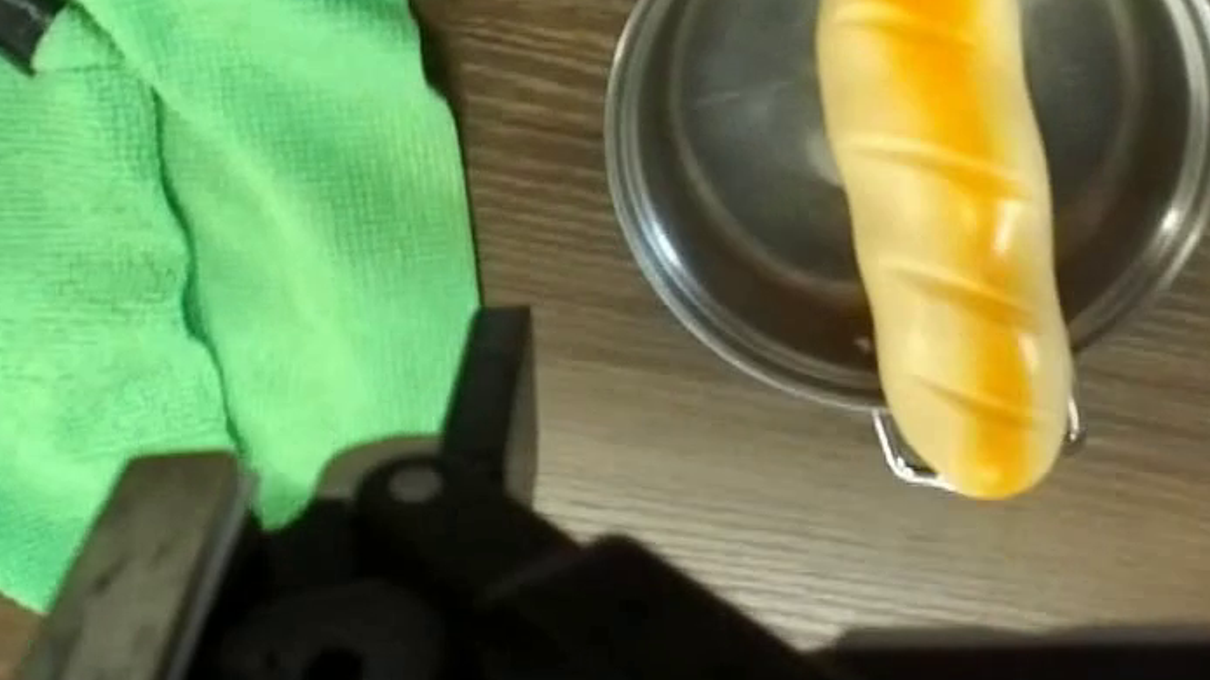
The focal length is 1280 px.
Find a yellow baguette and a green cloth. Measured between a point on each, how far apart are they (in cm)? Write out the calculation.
Yellow baguette: at (940, 156), depth ~ 20.0 cm
Green cloth: at (319, 156), depth ~ 25.0 cm
Difference across the image ~ 11.1 cm
Depth difference = 25.0 - 20.0 = 5.0 cm
Distance = sqrt(difference across the image**2 + depth difference**2) = sqrt(11.1**2 + 5.0**2) = 12.2 cm
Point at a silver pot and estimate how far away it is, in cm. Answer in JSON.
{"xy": [733, 121], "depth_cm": 24.3}
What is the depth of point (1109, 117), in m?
0.23
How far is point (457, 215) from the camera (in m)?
0.26
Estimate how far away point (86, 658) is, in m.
0.10
